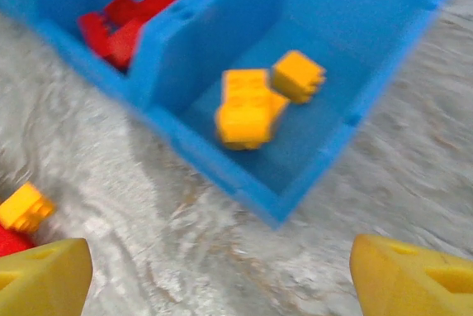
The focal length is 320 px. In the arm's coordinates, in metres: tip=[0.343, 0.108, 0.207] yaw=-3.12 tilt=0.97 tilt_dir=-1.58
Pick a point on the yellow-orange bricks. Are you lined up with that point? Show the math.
Yellow-orange bricks: at (254, 101)
Where the gripper would land, going straight down: (211, 292)
Gap right in the picture ≈ 0.031 m
Gap up in the picture ≈ 0.122 m
Picture right, in the arm's axes = (cos(yaw), sin(yaw)) = (cos(-3.12), sin(-3.12)) = (-1.000, -0.022)
Picture up, in the arm's axes = (-sin(yaw), cos(yaw)) = (0.022, -1.000)
Move = gap right · picture right + gap up · picture up = 0.031 · (-1.000, -0.022) + 0.122 · (0.022, -1.000) = (-0.028, -0.123) m
Target = tip + move = (0.343, 0.108) + (-0.028, -0.123) = (0.315, -0.015) m
Length of the move = √((-0.028)² + (-0.123)²) = 0.126 m
Lined up (within 0.02 m)? 0.126 ≥ 0.02, so no
